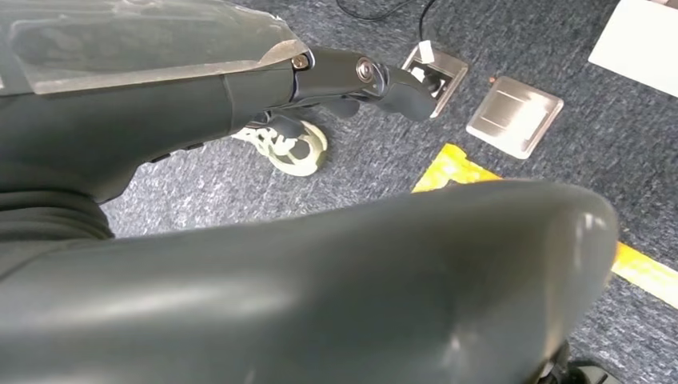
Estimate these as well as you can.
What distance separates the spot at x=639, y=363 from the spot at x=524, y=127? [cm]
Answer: Around 40.3 cm.
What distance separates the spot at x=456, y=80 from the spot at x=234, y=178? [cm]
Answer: Around 52.6 cm.
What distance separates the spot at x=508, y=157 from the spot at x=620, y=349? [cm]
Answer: Around 34.3 cm.
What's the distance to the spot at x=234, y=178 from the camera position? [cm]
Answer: Around 81.2 cm.
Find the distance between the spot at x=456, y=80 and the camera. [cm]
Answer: Around 65.9 cm.
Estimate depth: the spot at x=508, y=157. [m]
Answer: Around 0.613 m.
